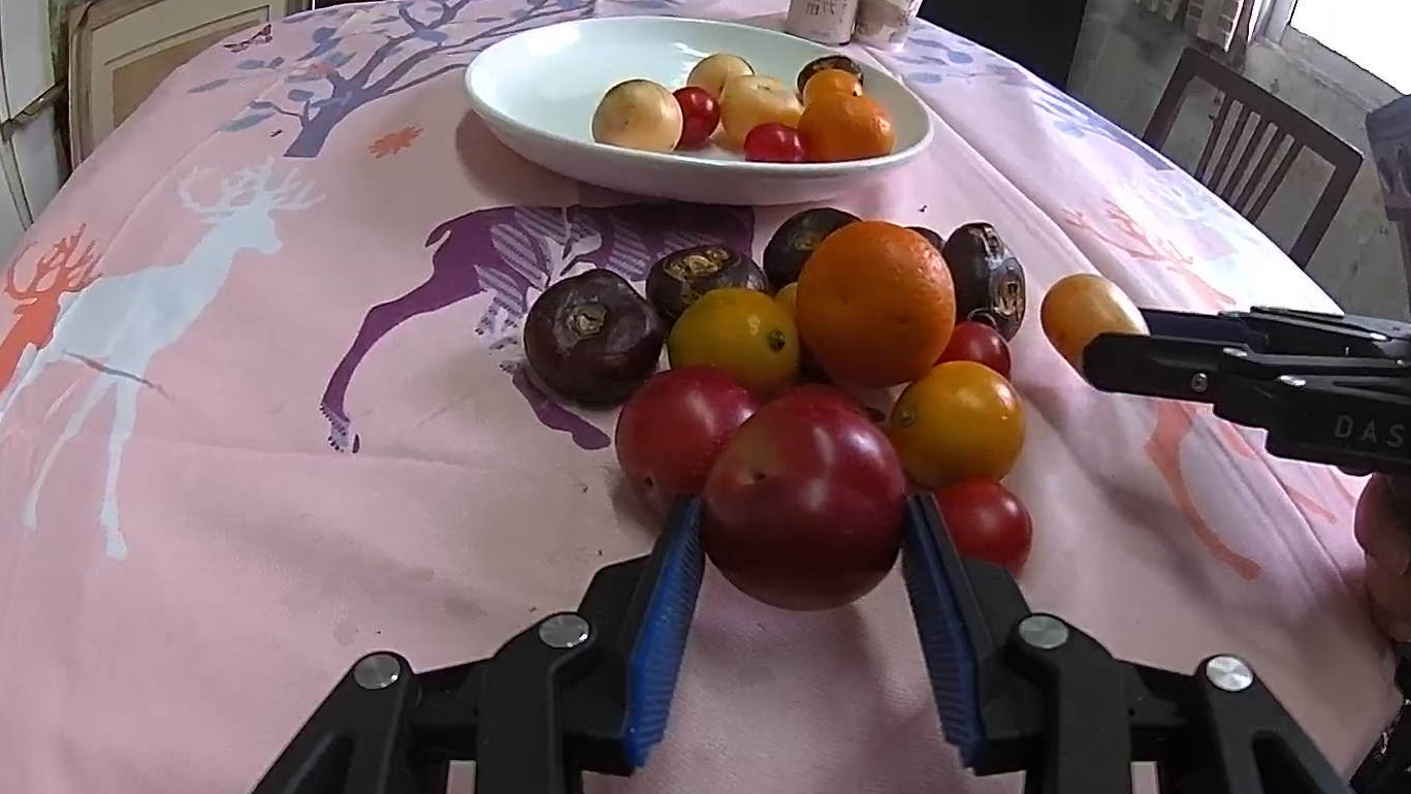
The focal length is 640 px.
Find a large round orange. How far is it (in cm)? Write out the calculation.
Location: (875, 293)
Edge pixels: (874, 221), (874, 386)
Apparent size = 386 - 221 = 165 px
Real size: about 4.3 cm
Distance from the camera = focal length * real size / apparent size = 640 * 4.3 / 165 = 16.7 cm
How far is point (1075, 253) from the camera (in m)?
0.306
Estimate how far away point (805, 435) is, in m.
0.112
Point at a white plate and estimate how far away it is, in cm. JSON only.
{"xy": [538, 88], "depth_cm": 31.9}
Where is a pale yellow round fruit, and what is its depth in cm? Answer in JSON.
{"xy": [641, 116], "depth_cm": 25.1}
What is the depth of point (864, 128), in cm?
27.8
